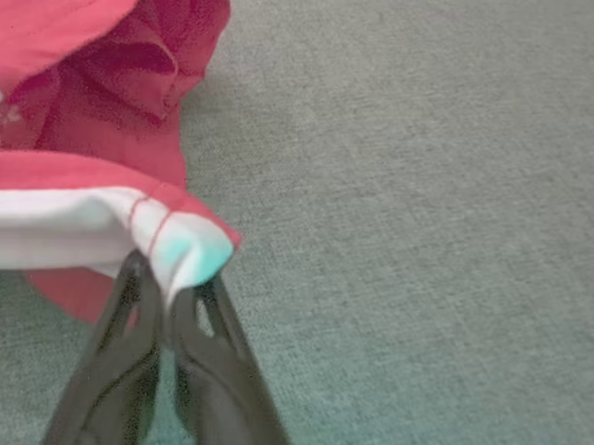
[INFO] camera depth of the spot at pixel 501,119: 22.6cm
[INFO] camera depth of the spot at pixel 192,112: 19.9cm
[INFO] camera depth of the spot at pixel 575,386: 16.0cm
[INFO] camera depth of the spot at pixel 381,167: 19.8cm
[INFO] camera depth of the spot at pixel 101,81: 16.9cm
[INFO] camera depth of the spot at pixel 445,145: 21.1cm
